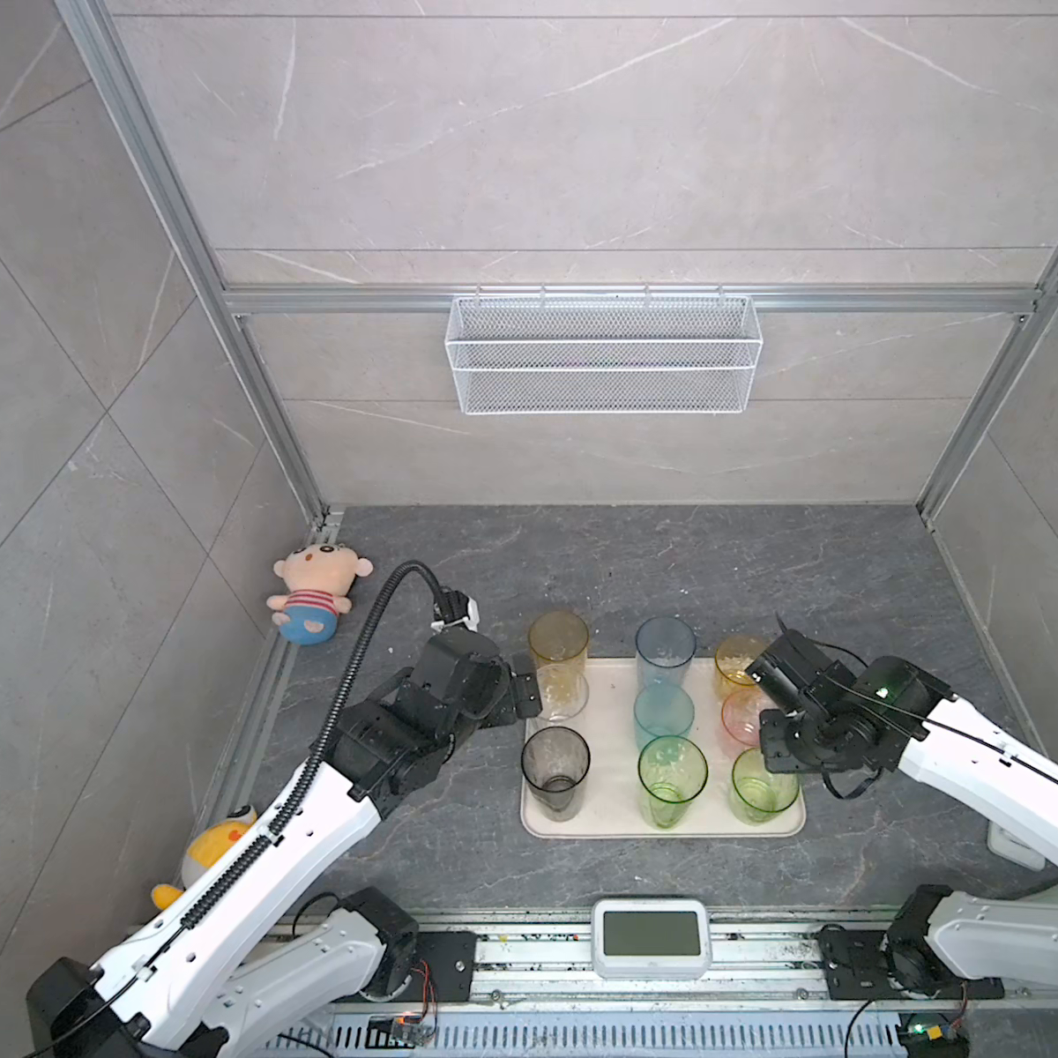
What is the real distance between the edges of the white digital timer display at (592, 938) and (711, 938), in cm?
13.5
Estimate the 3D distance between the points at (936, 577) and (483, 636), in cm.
89.7
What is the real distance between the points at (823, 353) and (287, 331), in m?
0.836
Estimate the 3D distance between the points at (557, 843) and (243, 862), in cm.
47.5
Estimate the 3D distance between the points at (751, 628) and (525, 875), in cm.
51.5
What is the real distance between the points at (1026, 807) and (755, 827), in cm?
44.2
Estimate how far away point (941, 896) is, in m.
0.665
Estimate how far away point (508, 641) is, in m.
1.046
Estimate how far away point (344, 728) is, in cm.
51.3
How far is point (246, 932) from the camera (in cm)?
43.0
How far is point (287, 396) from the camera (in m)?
1.092
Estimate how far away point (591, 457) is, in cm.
118.9
